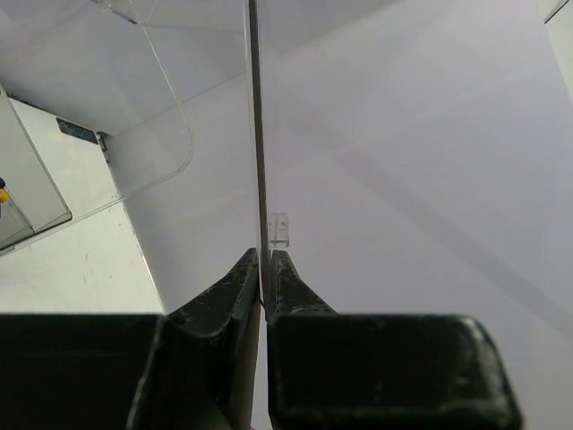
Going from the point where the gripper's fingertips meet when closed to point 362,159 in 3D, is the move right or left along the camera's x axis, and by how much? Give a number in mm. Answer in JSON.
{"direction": "right", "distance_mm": 183}

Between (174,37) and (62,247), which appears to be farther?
(174,37)

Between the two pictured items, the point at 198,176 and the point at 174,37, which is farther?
the point at 198,176

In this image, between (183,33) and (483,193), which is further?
(483,193)

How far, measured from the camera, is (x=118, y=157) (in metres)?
0.855

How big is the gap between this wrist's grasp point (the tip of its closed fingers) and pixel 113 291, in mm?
578

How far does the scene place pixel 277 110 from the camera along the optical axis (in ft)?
2.586

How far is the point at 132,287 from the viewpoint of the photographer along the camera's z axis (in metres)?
0.692

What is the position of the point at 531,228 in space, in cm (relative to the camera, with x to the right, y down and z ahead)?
(50.7, 2.1, 70.1)

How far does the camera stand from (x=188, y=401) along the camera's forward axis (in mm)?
45

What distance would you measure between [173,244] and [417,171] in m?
0.574

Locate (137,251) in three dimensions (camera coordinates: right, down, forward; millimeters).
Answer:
(-309, 71, 761)

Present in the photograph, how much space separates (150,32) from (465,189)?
0.660m

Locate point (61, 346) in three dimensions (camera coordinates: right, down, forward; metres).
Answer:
(-0.020, 0.012, 0.033)

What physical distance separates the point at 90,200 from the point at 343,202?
1.684 feet

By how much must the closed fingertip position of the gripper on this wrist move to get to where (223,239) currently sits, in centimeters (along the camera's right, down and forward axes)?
(-12.5, 3.2, 66.4)

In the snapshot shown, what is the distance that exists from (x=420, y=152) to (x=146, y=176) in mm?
627

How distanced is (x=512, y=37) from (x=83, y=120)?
0.904 m

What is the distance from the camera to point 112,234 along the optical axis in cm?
69.9

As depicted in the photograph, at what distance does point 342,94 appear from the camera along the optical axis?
0.765 metres

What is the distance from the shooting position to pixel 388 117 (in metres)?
0.749

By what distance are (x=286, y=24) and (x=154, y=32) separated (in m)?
0.278

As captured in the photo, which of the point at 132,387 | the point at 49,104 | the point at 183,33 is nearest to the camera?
the point at 132,387

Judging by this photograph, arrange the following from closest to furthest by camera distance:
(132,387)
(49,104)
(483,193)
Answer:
(132,387), (49,104), (483,193)

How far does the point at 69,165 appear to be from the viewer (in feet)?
2.166

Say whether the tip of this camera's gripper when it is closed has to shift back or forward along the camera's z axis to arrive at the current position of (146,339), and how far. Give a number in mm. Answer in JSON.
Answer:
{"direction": "back", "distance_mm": 116}

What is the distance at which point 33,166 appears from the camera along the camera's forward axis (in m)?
0.569
